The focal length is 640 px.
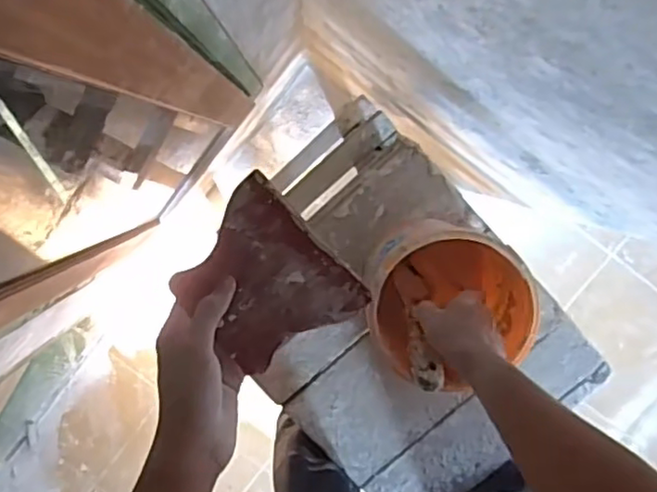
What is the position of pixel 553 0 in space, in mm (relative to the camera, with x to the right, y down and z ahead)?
(160, -178, 481)

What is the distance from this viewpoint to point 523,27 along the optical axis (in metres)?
0.565

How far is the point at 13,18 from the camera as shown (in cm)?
32.8

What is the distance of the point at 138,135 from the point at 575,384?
3.329 ft

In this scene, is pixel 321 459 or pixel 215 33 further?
pixel 321 459

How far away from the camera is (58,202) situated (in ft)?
5.874

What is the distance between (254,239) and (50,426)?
185.2cm

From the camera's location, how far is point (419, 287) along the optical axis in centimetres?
77.9

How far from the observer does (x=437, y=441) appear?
0.862m

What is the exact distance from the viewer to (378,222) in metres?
0.800

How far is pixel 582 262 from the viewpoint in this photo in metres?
1.960

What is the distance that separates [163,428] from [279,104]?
152.0cm

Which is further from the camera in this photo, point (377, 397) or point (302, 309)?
point (377, 397)

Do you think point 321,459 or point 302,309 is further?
point 321,459

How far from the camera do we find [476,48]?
69.3 cm

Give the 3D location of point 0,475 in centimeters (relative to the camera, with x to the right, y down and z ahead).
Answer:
(-107.2, 75.0, 199.0)

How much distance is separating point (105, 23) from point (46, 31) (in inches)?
2.78

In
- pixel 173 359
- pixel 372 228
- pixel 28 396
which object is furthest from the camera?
pixel 28 396

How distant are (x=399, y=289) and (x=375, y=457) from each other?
9.67 inches

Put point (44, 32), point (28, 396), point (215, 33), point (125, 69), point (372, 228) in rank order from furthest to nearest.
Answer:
point (28, 396)
point (372, 228)
point (215, 33)
point (125, 69)
point (44, 32)

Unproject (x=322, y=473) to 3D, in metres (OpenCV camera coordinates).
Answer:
(-0.011, 0.285, 0.809)

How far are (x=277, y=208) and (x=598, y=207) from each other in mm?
665

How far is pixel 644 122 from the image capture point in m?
0.577
